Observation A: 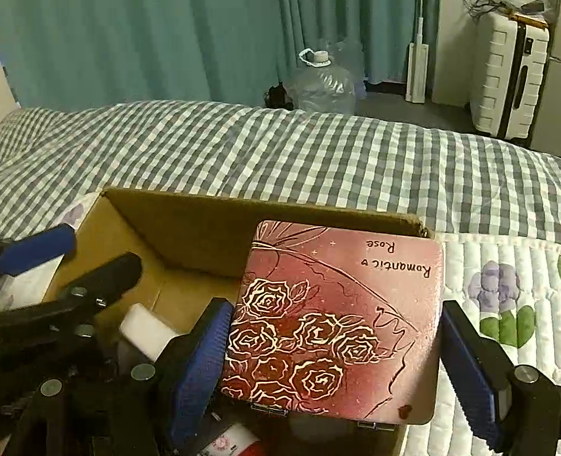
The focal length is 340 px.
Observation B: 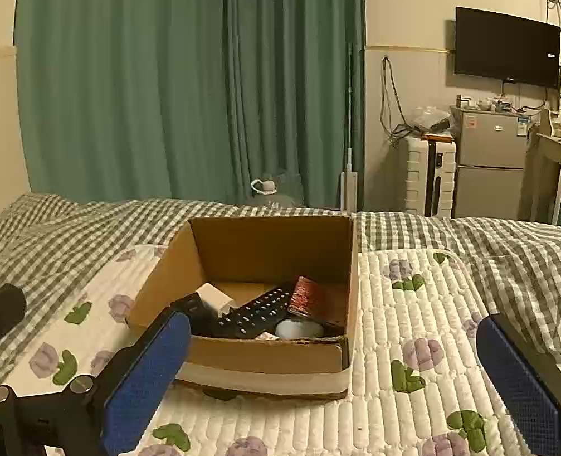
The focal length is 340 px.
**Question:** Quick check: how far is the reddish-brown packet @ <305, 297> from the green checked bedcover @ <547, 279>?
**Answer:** 29.2 cm

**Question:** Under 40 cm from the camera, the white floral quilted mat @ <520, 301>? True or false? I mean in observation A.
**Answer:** true

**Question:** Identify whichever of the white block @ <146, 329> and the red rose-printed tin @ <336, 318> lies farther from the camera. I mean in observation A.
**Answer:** the white block

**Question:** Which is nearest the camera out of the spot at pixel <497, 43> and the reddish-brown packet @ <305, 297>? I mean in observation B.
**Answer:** the reddish-brown packet @ <305, 297>

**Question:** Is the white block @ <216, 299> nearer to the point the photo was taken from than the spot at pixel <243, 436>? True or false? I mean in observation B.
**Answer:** false

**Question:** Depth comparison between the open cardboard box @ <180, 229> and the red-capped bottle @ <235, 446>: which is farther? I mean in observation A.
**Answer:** the open cardboard box

